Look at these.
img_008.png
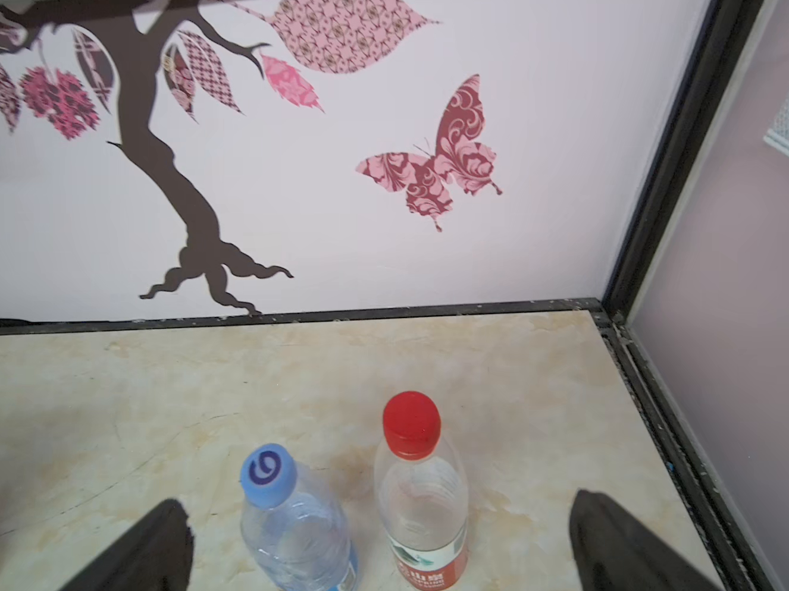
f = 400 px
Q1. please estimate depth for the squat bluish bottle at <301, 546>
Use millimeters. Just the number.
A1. 255

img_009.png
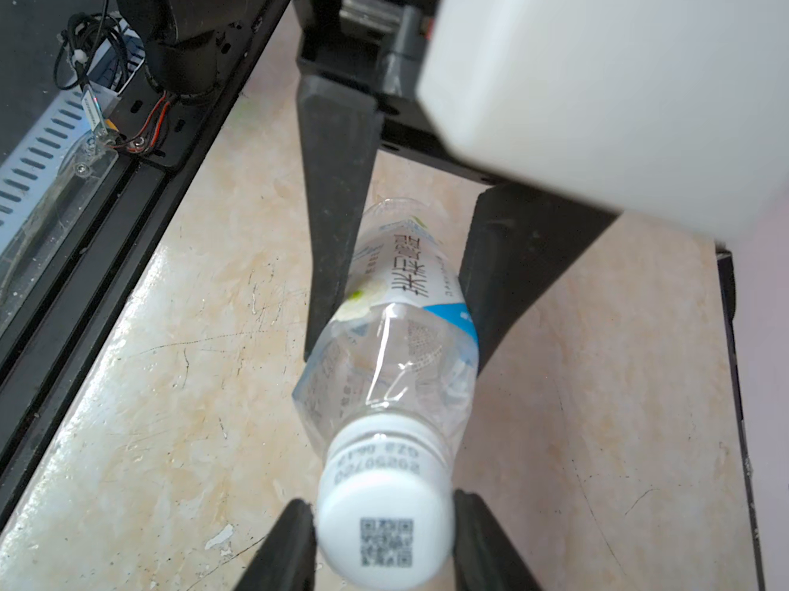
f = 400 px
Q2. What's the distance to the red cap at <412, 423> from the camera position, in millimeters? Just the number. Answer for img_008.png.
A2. 216

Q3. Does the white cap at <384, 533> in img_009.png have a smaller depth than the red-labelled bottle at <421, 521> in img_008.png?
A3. yes

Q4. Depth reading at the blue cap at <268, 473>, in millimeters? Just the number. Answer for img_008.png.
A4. 237

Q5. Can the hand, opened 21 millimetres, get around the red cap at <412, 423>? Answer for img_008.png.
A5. no

